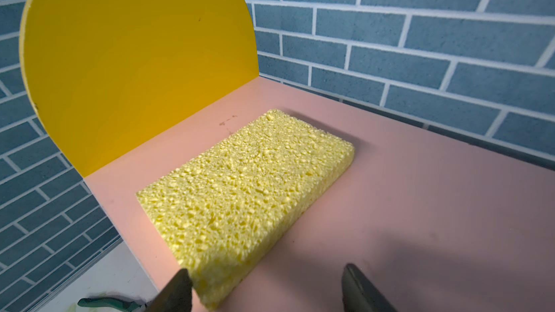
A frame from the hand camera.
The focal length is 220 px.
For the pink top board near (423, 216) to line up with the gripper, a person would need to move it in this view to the left.
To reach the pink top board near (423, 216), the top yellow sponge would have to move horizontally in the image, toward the right.
